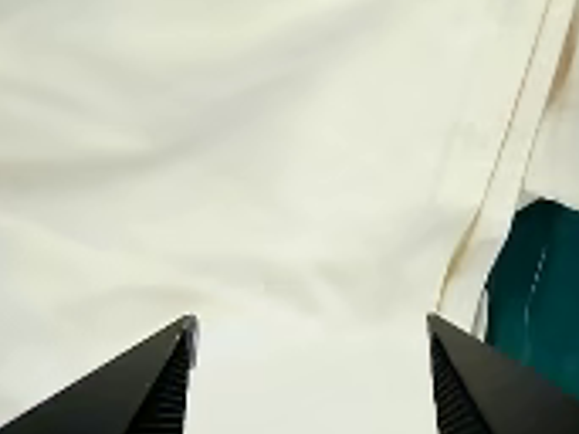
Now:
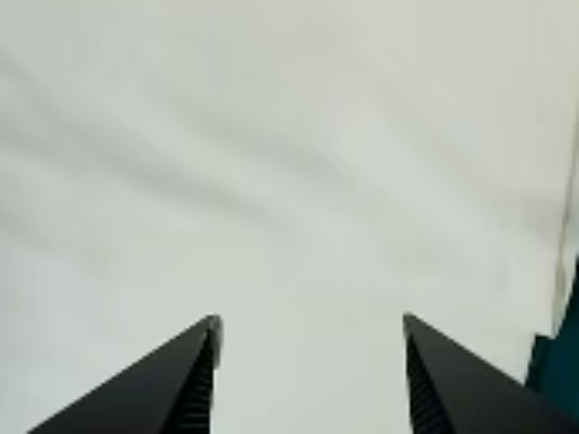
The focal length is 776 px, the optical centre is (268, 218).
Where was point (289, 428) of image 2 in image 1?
out of view
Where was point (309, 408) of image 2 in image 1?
out of view
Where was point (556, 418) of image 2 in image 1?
on the gripper
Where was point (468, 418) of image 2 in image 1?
on the gripper
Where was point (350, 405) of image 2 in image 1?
out of view
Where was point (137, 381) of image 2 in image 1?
on the gripper
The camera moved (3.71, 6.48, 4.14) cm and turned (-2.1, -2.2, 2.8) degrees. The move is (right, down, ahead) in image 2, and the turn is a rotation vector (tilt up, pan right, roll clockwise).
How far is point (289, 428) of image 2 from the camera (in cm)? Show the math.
Match in image 1: out of view, so can't triangulate
Estimated depth: about 34.0 cm
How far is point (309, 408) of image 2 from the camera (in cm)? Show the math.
Match in image 1: out of view, so can't triangulate
Estimated depth: about 33.2 cm
